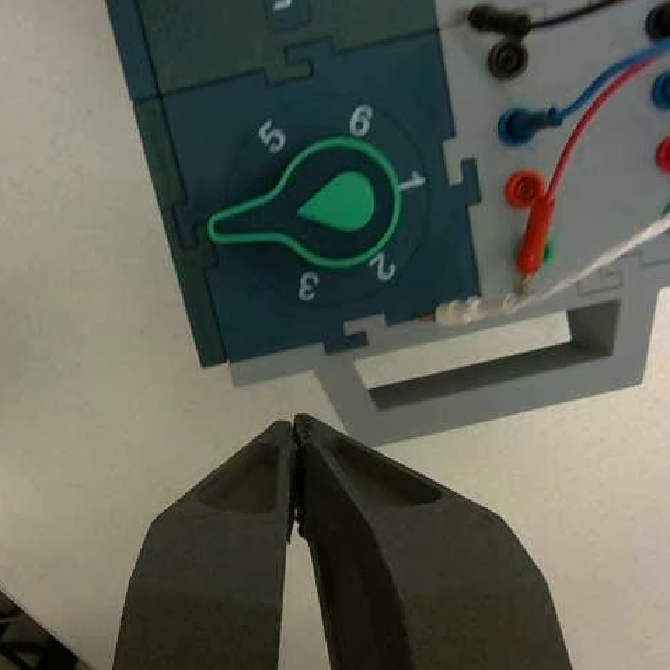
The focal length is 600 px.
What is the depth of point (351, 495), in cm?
9.2
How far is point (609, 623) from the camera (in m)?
0.36
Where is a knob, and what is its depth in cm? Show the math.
Location: (328, 208)
Edge pixels: (281, 173), (349, 267)
Apparent size = sqrt((349 - 281)**2 + (267 - 173)**2) = 116 px
True size ~ 3.8 cm
Depth = focal length * true size / apparent size = 600 * 3.8 / 116 = 19.7 cm
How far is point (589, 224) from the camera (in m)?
0.22
